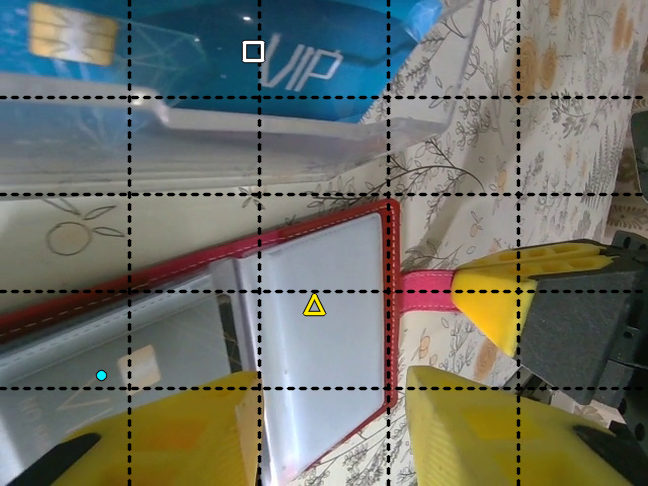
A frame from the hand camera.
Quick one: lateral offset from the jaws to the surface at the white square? Left by 16 millimetres.
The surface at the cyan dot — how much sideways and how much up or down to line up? Left by 53 millimetres, then up by 6 millimetres.
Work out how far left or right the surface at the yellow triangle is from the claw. Left by 7 millimetres.
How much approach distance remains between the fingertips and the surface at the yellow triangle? Around 48 millimetres.
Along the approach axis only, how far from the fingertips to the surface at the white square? Around 17 millimetres.
